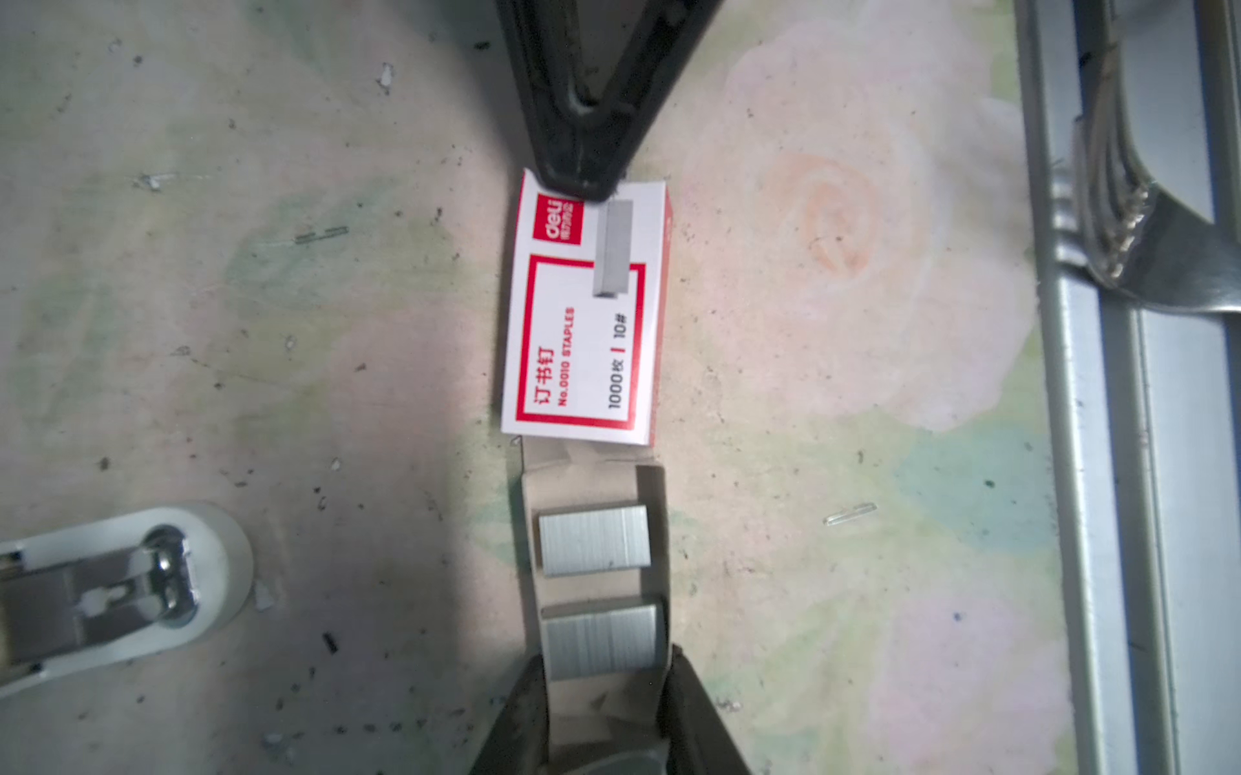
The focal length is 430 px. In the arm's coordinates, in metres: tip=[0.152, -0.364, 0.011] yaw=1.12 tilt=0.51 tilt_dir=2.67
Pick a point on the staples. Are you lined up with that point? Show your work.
Staples: pixel (594, 550)
Going straight down, the gripper lands at: (599, 676)
Offset right in the image ≈ -0.001 m
Offset up in the image ≈ 0.027 m
Image right, in the arm's axes = (cos(yaw), sin(yaw)) = (cos(1.12), sin(1.12)) = (0.436, 0.900)
Image up, in the arm's axes = (-sin(yaw), cos(yaw)) = (-0.900, 0.436)
Move = offset right × image right + offset up × image up = -0.001 × (0.436, 0.900) + 0.027 × (-0.900, 0.436) = (-0.025, 0.011) m
Goal = tip + move = (0.152, -0.364) + (-0.025, 0.011) = (0.127, -0.353) m
Distance to move = √((-0.025)² + 0.011²) = 0.027 m
Lined up (within 0.02 m)? 0.027 ≥ 0.02, so no
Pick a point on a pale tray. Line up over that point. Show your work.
Pale tray: pixel (591, 469)
Going straight down, the gripper lands at: (599, 676)
Offset right in the image ≈ -0.001 m
Offset up in the image ≈ 0.042 m
Image right, in the arm's axes = (cos(yaw), sin(yaw)) = (cos(1.12), sin(1.12)) = (0.436, 0.900)
Image up, in the arm's axes = (-sin(yaw), cos(yaw)) = (-0.900, 0.436)
Move = offset right × image right + offset up × image up = -0.001 × (0.436, 0.900) + 0.042 × (-0.900, 0.436) = (-0.038, 0.017) m
Goal = tip + move = (0.152, -0.364) + (-0.038, 0.017) = (0.114, -0.347) m
Distance to move = √((-0.038)² + 0.017²) = 0.042 m
Lined up already (within 0.02 m)? 0.042 ≥ 0.02, so no
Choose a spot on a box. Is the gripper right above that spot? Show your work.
Box: pixel (583, 314)
Going straight down, the gripper lands at: (599, 676)
Offset right in the image ≈ -0.003 m
Offset up in the image ≈ 0.071 m
Image right, in the arm's axes = (cos(yaw), sin(yaw)) = (cos(1.12), sin(1.12)) = (0.436, 0.900)
Image up, in the arm's axes = (-sin(yaw), cos(yaw)) = (-0.900, 0.436)
Move = offset right × image right + offset up × image up = -0.003 × (0.436, 0.900) + 0.071 × (-0.900, 0.436) = (-0.065, 0.028) m
Goal = tip + move = (0.152, -0.364) + (-0.065, 0.028) = (0.087, -0.336) m
Distance to move = √((-0.065)² + 0.028²) = 0.071 m
Lined up (within 0.02 m)? 0.071 ≥ 0.02, so no
